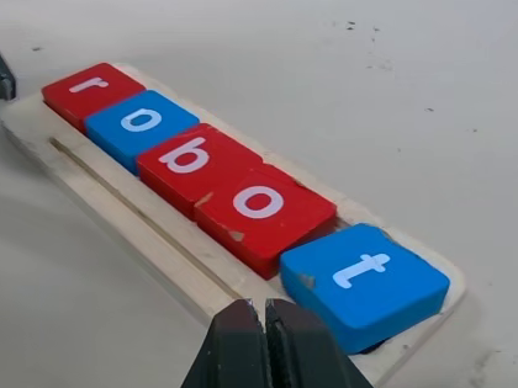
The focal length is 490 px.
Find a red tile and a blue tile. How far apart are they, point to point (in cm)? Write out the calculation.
Red tile: at (201, 160), depth ≈ 15.7 cm
Blue tile: at (369, 287), depth ≈ 11.8 cm
Gap across the image ≈ 5.7 cm
Depth gap = 15.7 - 11.8 = 3.9 cm
Straight-line distance = √(gap across the image² + depth gap²) = √(5.7² + 3.9²) = 6.9 cm
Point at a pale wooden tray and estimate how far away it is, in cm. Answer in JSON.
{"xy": [185, 259], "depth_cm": 14.1}
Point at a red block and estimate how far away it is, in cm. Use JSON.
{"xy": [86, 92], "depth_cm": 18.8}
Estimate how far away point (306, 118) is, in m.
0.184
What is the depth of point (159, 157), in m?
0.159
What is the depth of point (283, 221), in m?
0.137
